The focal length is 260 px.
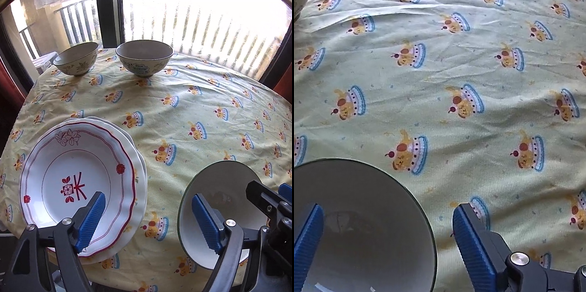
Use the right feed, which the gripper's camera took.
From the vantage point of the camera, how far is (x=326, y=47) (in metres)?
0.266

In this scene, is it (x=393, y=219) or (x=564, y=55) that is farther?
(x=564, y=55)

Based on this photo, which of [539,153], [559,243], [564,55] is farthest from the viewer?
[564,55]

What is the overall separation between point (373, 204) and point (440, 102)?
0.437 ft

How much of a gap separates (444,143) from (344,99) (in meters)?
0.112

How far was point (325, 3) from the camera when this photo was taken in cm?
30.1

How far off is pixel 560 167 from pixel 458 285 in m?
0.146

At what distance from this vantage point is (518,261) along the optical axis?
0.263ft

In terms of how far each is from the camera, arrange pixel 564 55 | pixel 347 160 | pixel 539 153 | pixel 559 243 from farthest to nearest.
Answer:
1. pixel 564 55
2. pixel 539 153
3. pixel 559 243
4. pixel 347 160

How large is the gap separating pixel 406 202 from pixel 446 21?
241 mm

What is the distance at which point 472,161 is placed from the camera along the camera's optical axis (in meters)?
0.233

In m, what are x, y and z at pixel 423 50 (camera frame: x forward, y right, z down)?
(0.276, -0.016, -0.108)

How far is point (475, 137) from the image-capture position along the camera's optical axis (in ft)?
0.788

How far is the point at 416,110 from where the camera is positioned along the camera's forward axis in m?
0.247

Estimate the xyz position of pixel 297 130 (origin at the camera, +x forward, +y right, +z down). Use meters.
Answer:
(0.229, -0.142, -0.016)

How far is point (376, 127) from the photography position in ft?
0.780

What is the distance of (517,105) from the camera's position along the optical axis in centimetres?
25.6

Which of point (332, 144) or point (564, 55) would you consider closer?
point (332, 144)

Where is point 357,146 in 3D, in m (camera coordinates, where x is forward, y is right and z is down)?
(0.230, -0.076, 0.000)

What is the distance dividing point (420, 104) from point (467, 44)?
99 millimetres

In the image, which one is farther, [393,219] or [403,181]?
[403,181]

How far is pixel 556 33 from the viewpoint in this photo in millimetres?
306

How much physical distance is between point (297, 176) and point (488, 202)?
0.513 feet
